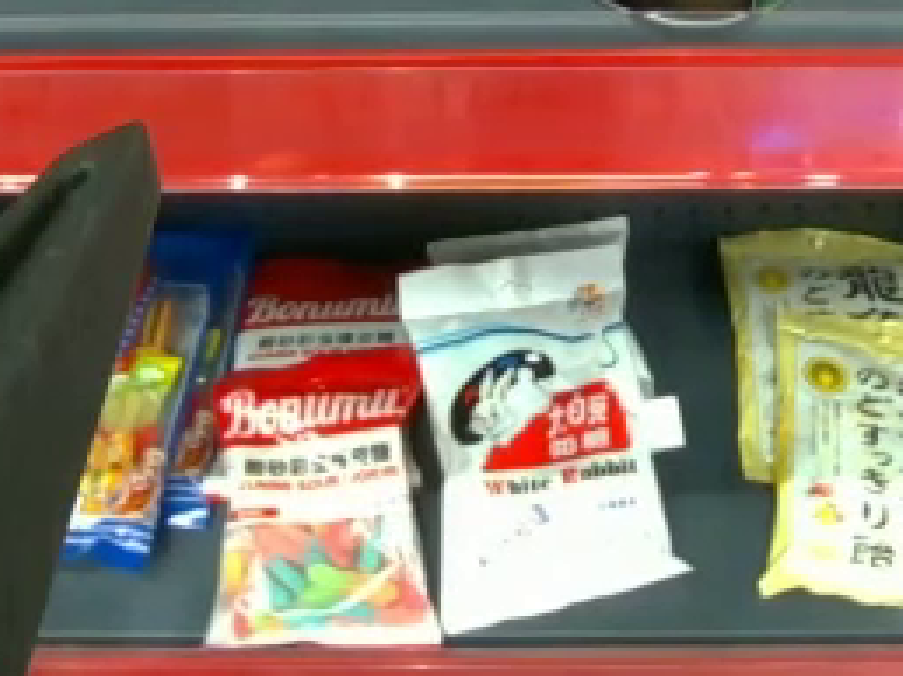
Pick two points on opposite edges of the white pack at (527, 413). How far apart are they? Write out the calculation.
True size ~ 21.0 cm
Opposite edges: (496, 262), (567, 605)
Size in pixels = sqrt((567 - 496)**2 + (605 - 262)**2) = 350 px
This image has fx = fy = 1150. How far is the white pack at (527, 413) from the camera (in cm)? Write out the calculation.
Distance from the camera = focal length * true size / size in pixels = 1150 * 21.0 / 350 = 69.0 cm
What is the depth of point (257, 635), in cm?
63.5
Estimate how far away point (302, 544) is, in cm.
65.7
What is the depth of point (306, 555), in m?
0.65
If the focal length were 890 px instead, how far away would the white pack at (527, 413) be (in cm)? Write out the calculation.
Distance from the camera = focal length * true size / size in pixels = 890 * 21.0 / 350 = 53.4 cm
